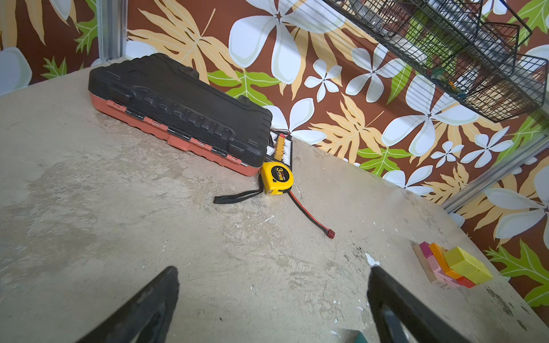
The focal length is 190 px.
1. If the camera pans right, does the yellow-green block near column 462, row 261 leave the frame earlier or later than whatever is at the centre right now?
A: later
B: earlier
A
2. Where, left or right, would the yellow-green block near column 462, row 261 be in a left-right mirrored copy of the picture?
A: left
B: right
A
